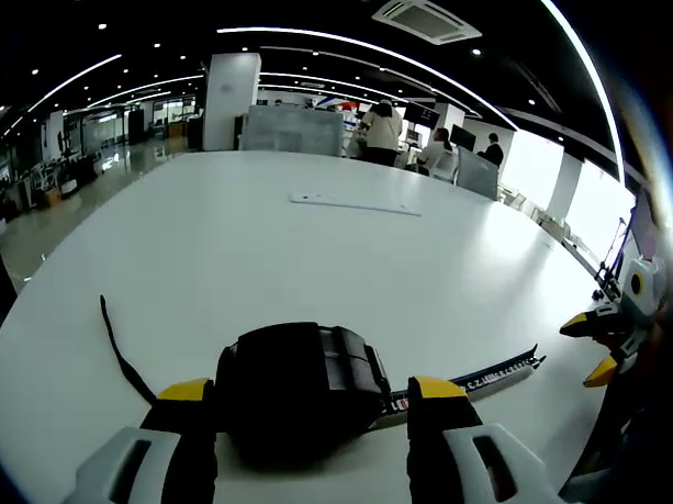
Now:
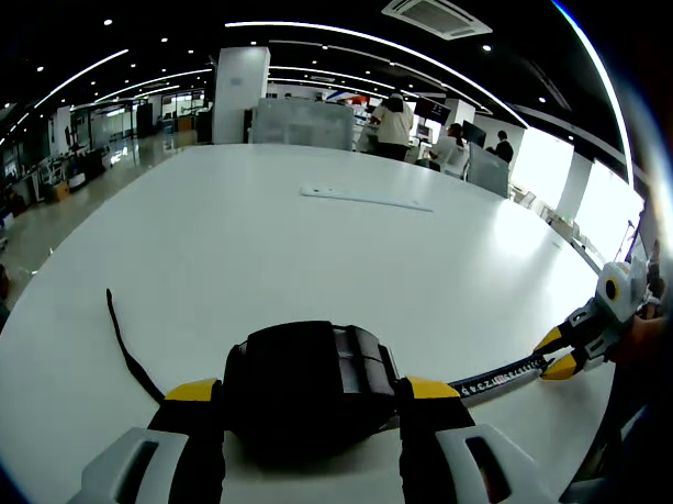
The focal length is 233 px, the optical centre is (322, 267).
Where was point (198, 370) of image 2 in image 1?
[188, 373]
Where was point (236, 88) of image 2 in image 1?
[227, 94]
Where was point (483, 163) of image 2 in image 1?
[472, 166]
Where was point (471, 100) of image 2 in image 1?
[460, 104]
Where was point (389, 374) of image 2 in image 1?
[375, 373]
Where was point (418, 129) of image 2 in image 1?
[408, 133]
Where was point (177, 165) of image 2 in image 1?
[168, 172]
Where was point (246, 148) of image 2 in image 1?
[236, 155]
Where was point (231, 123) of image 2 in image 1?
[221, 130]
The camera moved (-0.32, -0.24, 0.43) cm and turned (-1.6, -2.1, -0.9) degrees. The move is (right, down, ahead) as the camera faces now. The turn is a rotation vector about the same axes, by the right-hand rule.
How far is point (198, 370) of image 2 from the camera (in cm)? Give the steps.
Match in image 1: (188, 373)
Lens distortion: too large to triangulate
Depth by eye ≈ 14.0 cm
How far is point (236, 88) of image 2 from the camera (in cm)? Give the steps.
Match in image 1: (227, 94)
Lens distortion: too large to triangulate
Depth by eye ≈ 369.4 cm
